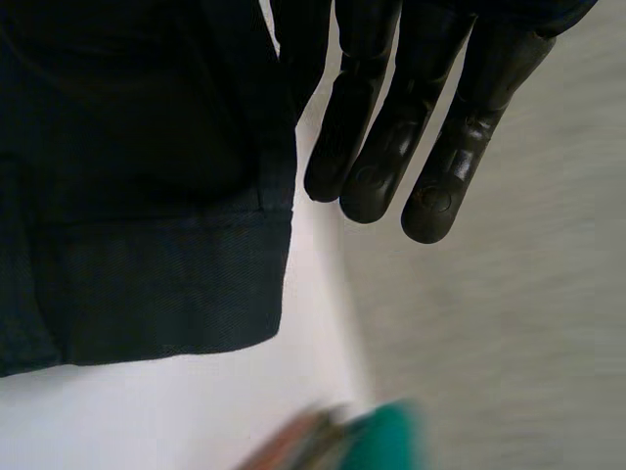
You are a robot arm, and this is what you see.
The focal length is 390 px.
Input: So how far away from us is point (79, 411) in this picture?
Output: 22.6 cm
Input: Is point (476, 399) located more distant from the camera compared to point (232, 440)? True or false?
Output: true
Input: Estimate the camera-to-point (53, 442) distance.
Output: 21.0 cm
